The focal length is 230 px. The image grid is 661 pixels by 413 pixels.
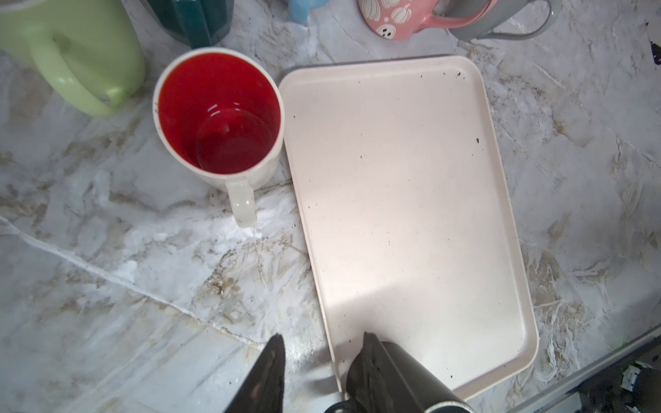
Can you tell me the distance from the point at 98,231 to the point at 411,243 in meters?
0.312

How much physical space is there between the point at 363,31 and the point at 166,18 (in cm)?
20.4

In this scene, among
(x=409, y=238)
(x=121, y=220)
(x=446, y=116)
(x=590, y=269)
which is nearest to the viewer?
(x=121, y=220)

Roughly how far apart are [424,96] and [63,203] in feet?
1.263

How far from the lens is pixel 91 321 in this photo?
202 millimetres

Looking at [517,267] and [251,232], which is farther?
[517,267]

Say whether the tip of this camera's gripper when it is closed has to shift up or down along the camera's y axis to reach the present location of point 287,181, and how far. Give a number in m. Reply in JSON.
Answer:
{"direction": "up", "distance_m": 0.086}

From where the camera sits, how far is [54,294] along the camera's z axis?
19.7cm

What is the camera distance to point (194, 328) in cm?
22.0

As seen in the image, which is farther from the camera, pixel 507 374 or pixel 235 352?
pixel 507 374

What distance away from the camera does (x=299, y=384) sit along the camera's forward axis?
0.790 feet

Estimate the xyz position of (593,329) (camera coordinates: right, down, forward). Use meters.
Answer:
(0.399, 0.156, 0.347)

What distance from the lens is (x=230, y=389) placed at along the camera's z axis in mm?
225

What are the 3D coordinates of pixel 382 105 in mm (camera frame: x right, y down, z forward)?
(67, -123, 276)

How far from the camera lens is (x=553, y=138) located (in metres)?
0.345

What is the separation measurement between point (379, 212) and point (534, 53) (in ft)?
1.113

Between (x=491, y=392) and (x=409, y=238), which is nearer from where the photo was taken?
(x=409, y=238)

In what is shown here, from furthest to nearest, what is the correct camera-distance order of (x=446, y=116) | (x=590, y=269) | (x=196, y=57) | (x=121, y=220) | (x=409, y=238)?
(x=590, y=269) > (x=446, y=116) > (x=409, y=238) > (x=121, y=220) > (x=196, y=57)

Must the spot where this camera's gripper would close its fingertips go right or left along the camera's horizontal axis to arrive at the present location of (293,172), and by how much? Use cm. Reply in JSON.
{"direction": "left", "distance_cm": 3.3}

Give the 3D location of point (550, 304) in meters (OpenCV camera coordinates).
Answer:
(0.319, 0.115, 0.329)

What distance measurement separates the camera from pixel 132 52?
0.184 meters

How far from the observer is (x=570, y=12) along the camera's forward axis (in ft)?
1.206

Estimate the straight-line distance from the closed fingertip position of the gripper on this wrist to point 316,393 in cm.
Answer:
19.4

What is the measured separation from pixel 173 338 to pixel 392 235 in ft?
0.794

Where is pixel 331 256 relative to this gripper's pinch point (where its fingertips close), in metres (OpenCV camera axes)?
(0.007, -0.010, 0.158)

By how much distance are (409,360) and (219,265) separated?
20.6 centimetres

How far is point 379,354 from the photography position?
7.9cm
